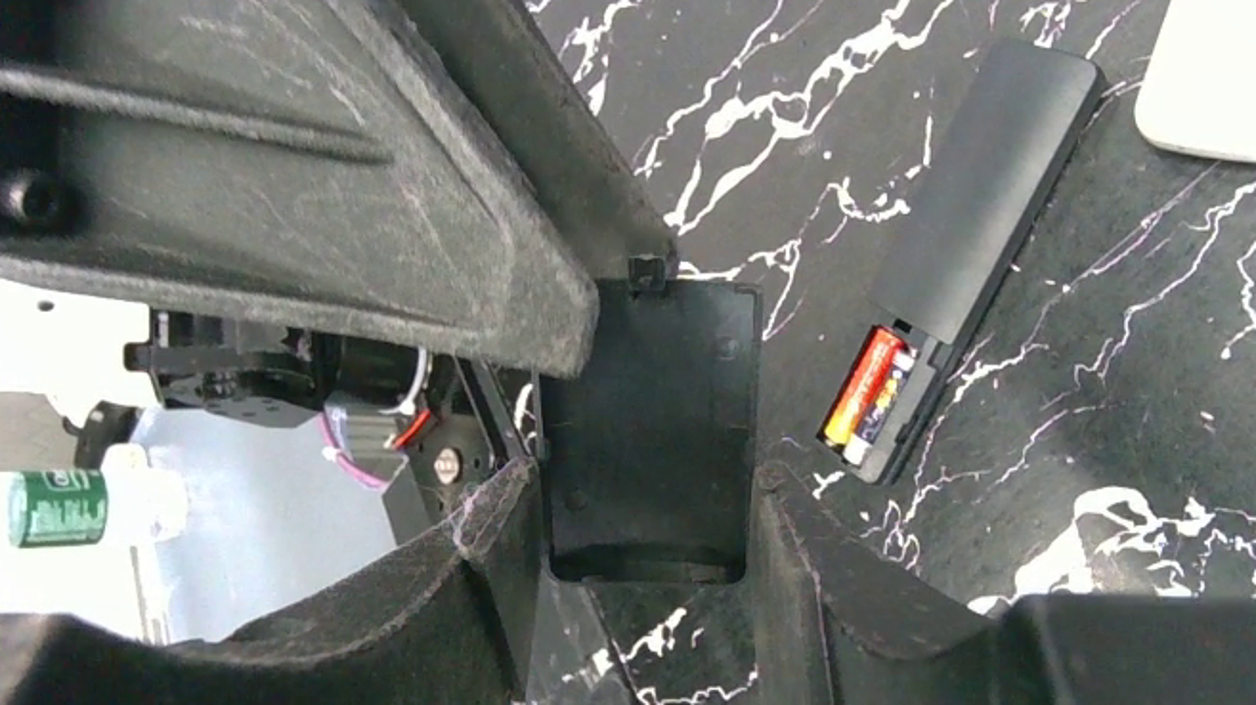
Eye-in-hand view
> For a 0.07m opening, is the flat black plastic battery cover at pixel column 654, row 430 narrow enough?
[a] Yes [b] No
[a]
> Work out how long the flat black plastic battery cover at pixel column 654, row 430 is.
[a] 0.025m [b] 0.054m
[b]
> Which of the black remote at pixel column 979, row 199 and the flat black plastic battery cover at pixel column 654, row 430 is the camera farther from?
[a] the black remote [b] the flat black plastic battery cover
[a]
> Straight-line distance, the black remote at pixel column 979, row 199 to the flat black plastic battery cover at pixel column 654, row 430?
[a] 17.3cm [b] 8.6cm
[a]
